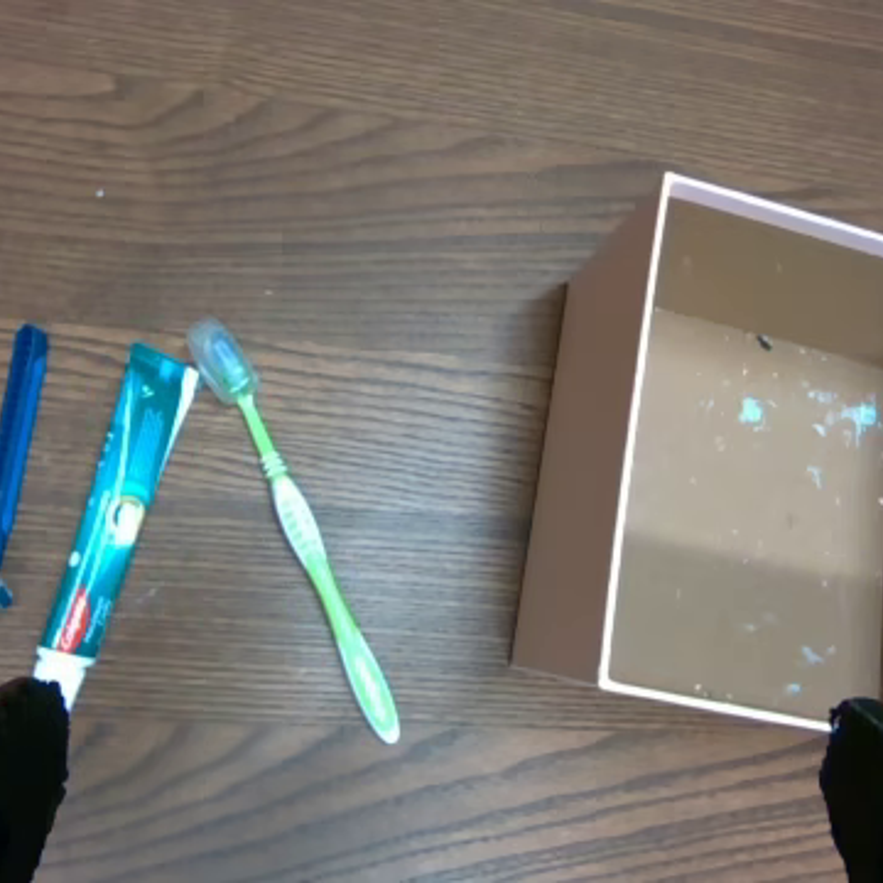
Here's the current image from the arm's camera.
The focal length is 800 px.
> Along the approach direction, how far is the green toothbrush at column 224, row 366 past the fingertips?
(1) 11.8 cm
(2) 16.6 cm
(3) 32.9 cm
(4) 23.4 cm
(4) 23.4 cm
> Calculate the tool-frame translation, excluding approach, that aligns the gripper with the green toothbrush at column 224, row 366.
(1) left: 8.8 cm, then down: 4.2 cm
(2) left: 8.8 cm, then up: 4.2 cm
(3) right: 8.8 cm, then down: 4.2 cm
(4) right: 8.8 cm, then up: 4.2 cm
(1) left: 8.8 cm, then down: 4.2 cm
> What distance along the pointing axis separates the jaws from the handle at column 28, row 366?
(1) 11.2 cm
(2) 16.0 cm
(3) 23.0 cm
(3) 23.0 cm
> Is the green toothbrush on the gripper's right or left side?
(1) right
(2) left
(2) left
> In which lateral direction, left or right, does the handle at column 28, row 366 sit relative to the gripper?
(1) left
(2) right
(1) left
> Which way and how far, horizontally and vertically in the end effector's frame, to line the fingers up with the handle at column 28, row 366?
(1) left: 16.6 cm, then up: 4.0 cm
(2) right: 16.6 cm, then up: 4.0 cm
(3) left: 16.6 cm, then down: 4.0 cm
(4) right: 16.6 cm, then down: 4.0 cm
(3) left: 16.6 cm, then down: 4.0 cm
